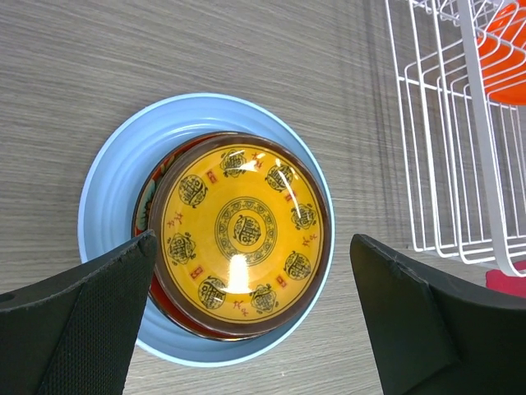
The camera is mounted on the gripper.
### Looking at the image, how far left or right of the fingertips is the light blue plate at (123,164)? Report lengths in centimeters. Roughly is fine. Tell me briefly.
9 centimeters left to line up with the light blue plate at (123,164).

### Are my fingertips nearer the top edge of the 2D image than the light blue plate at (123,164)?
No.

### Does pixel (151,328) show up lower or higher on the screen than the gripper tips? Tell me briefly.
Pixel (151,328) is lower in the photo.

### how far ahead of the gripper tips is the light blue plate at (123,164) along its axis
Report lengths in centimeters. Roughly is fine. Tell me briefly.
About 8 centimeters along the axis.

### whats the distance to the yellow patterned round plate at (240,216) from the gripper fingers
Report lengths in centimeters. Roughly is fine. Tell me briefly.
The yellow patterned round plate at (240,216) is 10 centimeters away.

